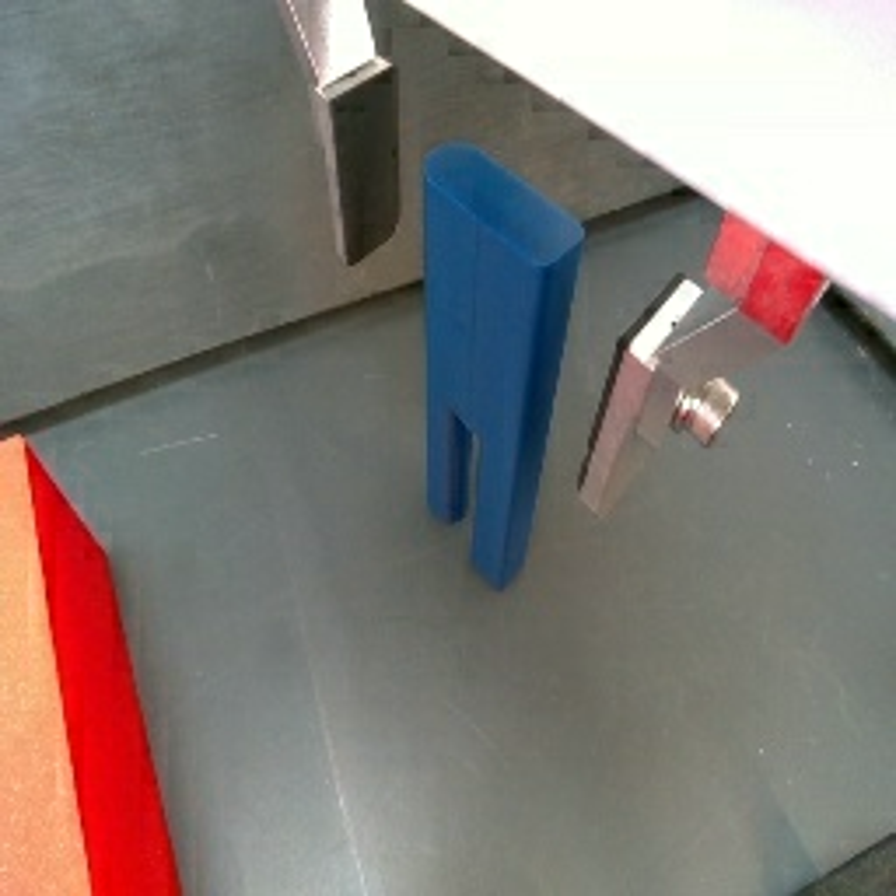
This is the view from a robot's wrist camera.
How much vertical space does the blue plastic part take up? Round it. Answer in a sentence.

The blue plastic part rises 10 cm from the work surface.

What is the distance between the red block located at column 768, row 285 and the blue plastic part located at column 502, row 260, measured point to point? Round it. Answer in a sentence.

The Euclidean distance from the red block located at column 768, row 285 to the blue plastic part located at column 502, row 260 measures 5 cm.

